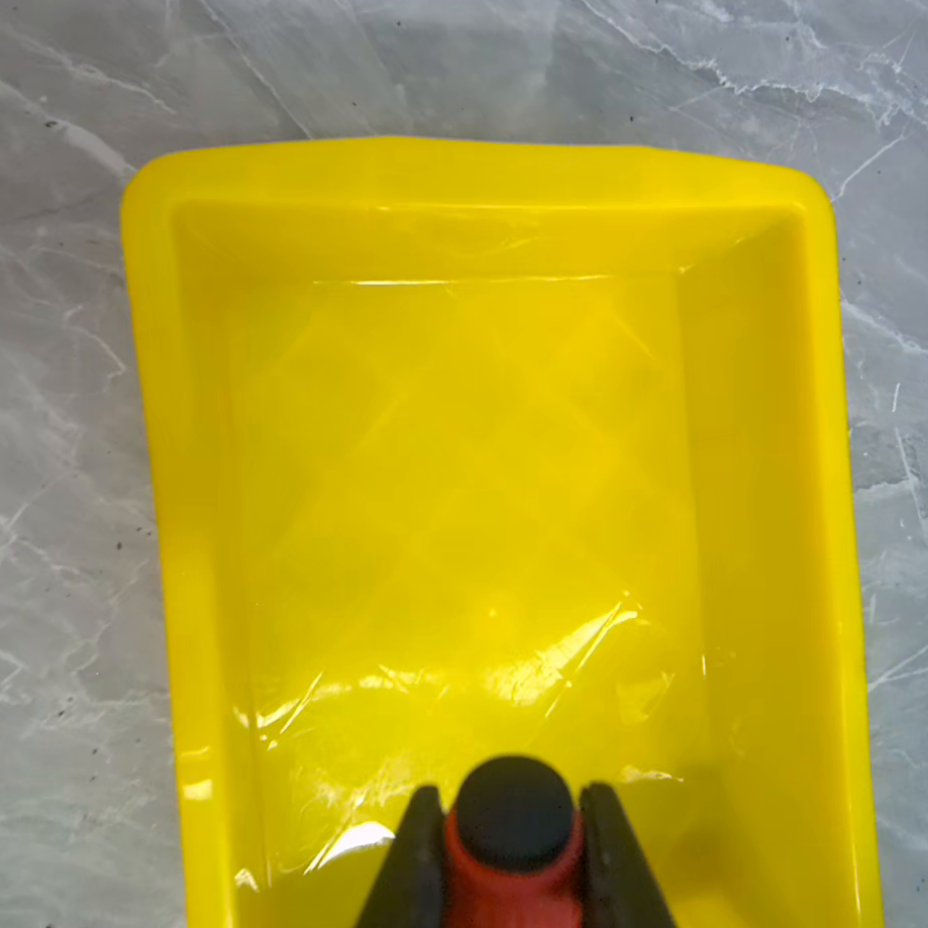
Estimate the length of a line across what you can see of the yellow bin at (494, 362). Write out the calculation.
Physical size ≈ 18.9 cm
Opposite edges: (166, 627), (856, 577)
Apparent size = √((856 - 166)² + (627 - 577)²) = 692 px
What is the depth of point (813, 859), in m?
0.21
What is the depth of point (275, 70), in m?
0.23
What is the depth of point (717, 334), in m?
0.24
